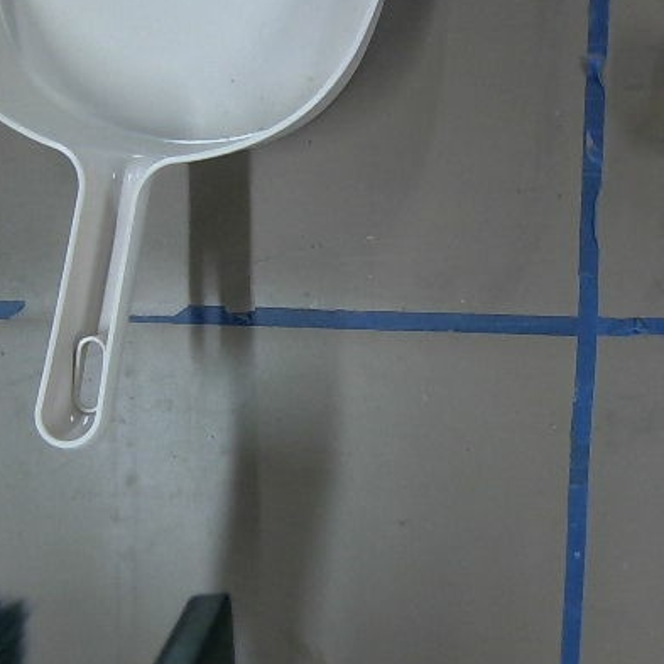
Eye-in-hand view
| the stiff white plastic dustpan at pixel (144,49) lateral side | left |
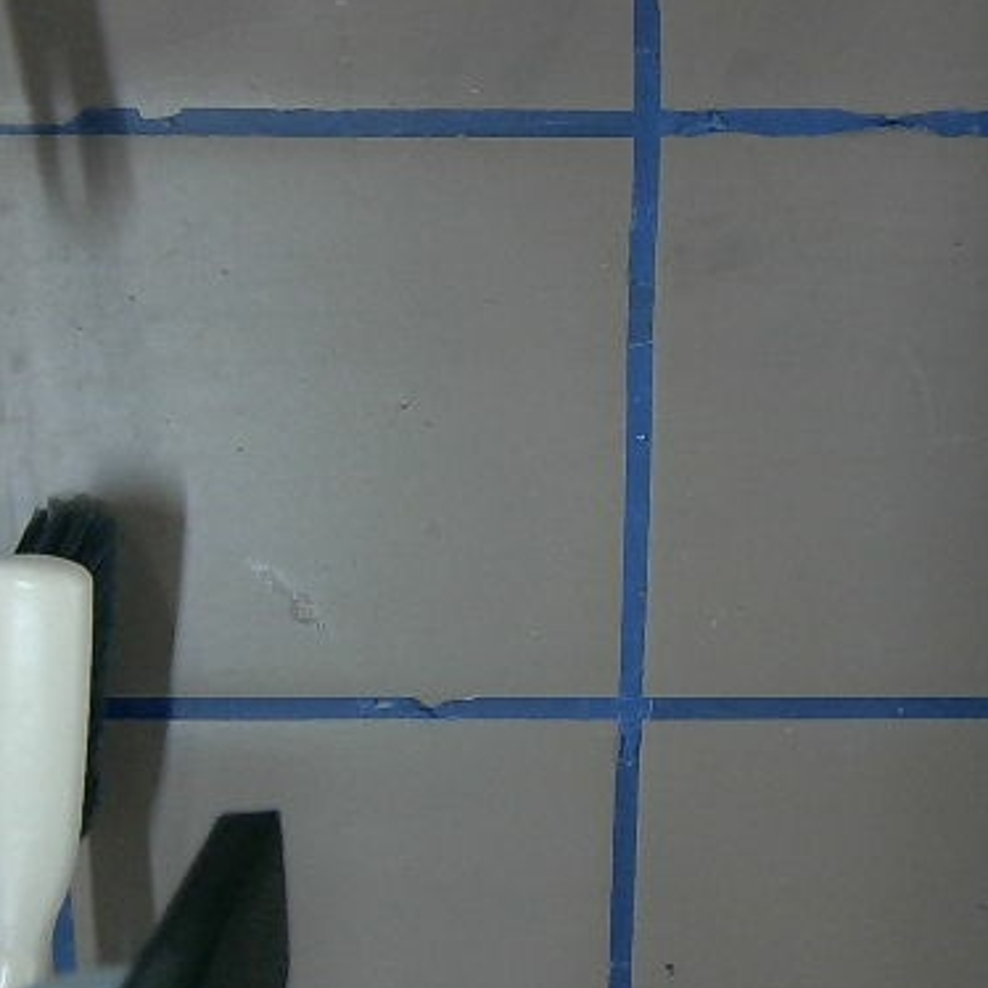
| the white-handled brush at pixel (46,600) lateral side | left |
